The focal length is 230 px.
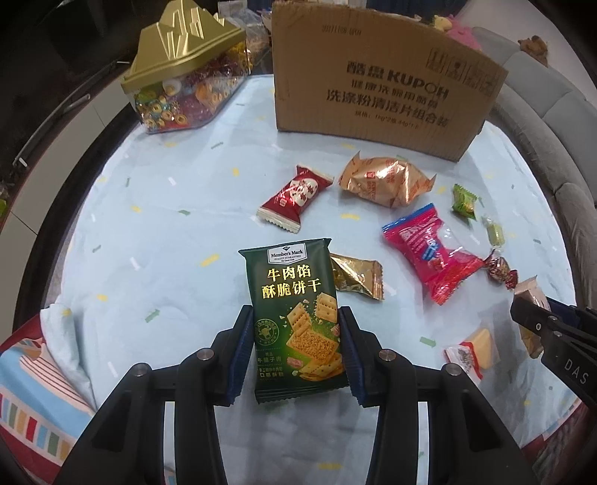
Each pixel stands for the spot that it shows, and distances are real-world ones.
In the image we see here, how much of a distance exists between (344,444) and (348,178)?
19.6 centimetres

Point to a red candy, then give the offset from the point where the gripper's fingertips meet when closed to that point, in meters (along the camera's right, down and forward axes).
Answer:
(297, 194), offset (0.001, -0.079, 0.040)

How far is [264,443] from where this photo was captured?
11.0 centimetres

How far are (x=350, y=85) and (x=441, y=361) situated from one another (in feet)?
0.802

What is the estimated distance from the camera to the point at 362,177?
6.65 inches

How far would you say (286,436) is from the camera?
0.112 m

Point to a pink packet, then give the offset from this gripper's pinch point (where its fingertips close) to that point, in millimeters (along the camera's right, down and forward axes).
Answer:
(428, 250), offset (93, -37, 10)

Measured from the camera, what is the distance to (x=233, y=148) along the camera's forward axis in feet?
0.726

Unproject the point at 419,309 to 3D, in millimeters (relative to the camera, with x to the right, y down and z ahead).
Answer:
(91, 41, 149)

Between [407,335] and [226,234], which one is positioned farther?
[226,234]

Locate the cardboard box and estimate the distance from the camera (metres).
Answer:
(384, 93), 0.168 metres

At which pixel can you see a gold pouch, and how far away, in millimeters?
(356, 276), 152 millimeters

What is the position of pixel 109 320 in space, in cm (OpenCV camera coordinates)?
(-15.8, 5.7, 14.1)

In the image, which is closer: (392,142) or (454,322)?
(454,322)

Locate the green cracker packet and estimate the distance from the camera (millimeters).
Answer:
[295,313], 110 millimeters

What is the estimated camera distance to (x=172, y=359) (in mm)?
133

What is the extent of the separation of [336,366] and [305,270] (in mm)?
51

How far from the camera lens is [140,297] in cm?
15.2

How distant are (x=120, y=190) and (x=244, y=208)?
166 mm

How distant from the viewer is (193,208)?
187 millimetres

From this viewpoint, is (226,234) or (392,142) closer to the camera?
(226,234)

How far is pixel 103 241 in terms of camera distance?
0.174 m
